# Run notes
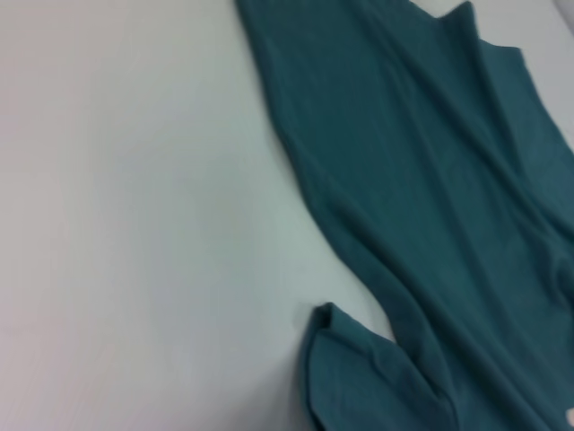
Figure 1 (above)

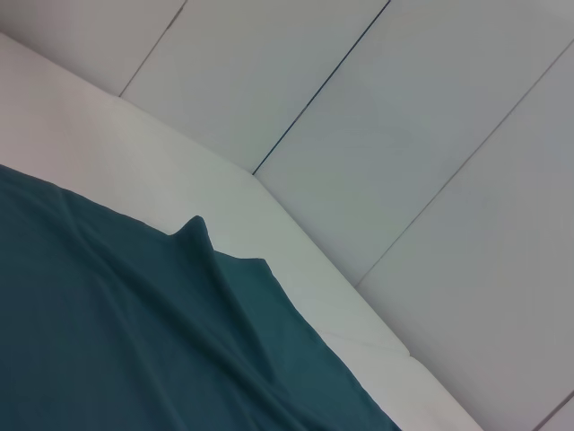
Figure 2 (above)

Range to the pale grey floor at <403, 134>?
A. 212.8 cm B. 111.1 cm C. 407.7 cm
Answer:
B
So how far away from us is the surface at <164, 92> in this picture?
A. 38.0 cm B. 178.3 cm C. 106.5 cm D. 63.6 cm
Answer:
C
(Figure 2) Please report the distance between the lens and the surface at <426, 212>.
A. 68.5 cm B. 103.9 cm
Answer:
B
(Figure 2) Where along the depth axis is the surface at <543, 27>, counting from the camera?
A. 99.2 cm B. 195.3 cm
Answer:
A
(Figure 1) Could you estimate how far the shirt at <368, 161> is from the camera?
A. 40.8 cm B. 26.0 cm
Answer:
A
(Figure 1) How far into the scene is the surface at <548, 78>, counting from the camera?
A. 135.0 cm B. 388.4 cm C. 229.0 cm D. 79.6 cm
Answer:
D
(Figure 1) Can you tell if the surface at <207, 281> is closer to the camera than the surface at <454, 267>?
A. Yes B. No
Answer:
A
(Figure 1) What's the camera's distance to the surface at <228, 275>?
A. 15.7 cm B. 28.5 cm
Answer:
B
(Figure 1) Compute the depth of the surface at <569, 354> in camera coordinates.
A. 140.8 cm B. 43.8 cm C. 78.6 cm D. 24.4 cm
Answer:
B
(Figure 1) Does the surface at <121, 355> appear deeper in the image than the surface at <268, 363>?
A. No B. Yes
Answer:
A
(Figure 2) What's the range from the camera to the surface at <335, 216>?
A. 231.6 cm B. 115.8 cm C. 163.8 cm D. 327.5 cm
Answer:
B
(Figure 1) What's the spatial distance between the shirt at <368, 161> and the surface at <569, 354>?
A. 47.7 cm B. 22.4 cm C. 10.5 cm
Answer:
B
